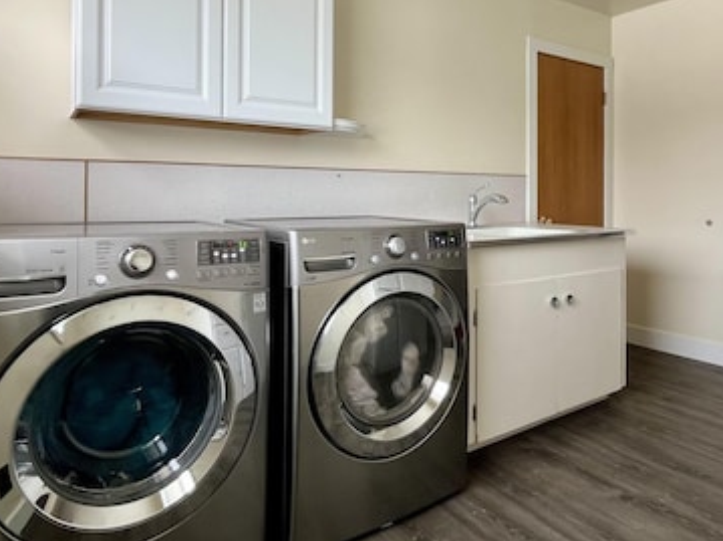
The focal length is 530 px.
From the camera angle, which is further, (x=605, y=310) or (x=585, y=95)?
(x=585, y=95)

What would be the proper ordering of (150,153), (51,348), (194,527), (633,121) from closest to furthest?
(51,348), (194,527), (150,153), (633,121)

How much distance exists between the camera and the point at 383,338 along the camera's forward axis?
1802 mm

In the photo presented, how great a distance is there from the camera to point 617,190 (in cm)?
369

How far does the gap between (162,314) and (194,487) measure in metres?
0.47

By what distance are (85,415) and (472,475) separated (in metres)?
1.40

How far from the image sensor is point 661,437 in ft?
7.82

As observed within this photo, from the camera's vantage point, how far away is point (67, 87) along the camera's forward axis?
191cm

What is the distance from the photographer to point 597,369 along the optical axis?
99.1 inches

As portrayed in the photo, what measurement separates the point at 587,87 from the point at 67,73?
3072 millimetres

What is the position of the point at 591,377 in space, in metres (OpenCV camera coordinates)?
(1.10, 0.49, 2.50)

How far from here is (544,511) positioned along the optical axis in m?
1.92

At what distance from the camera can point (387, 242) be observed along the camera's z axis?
1.70 metres

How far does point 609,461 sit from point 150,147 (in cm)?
221

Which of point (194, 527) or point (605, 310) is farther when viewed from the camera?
point (605, 310)

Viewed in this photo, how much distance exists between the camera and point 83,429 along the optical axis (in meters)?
1.48

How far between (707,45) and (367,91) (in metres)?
2.31

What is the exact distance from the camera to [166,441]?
5.13 ft

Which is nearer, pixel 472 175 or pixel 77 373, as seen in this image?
pixel 77 373

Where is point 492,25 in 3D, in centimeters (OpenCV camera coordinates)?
(79, -147, 291)

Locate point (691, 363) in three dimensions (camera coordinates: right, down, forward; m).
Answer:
(2.14, 0.58, 3.32)

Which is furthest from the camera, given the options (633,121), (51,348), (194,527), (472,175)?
(633,121)

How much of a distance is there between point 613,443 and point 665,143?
2.12 meters
